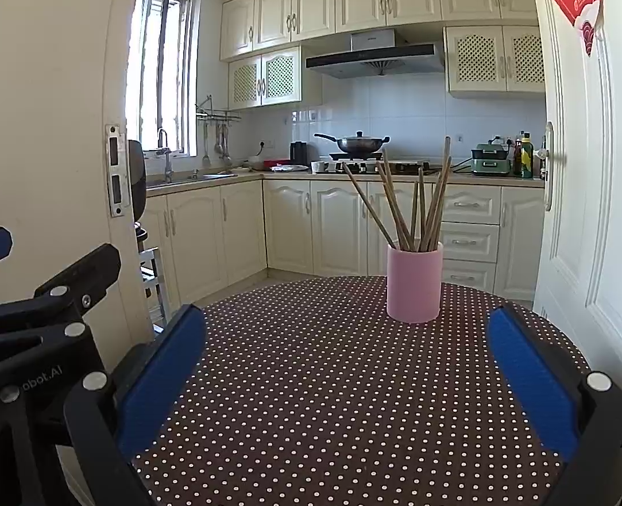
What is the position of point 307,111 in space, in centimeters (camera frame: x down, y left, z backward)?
(-112.3, 4.0, -267.4)

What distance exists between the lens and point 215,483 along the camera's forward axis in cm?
24.0

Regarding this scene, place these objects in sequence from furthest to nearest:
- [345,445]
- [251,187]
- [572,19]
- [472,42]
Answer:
1. [251,187]
2. [472,42]
3. [572,19]
4. [345,445]

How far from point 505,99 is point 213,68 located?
224.9cm

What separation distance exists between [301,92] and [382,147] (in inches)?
28.33

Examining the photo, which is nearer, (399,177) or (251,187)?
(399,177)

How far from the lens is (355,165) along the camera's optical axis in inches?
88.35

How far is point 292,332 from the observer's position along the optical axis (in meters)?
0.495

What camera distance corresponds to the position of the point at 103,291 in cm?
13.5

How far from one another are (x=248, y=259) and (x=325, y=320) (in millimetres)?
1956

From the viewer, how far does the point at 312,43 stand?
86.90 inches

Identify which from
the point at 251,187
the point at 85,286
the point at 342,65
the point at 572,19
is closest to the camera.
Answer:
the point at 85,286

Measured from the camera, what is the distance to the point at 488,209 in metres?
1.749

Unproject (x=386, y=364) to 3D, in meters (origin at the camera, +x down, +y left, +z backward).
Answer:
(0.135, -0.088, -0.405)

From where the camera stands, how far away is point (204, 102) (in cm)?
253.0

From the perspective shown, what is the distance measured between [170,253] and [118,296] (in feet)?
4.602

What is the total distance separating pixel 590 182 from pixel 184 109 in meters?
2.654

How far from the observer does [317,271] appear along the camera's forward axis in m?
2.440

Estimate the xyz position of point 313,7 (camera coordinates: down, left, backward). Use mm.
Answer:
(-1693, 17, -2042)

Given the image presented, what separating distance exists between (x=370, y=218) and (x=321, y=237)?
1.228ft

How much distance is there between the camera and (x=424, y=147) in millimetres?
2302

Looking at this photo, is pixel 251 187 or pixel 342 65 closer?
pixel 342 65

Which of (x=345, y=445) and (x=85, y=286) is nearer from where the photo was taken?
(x=85, y=286)
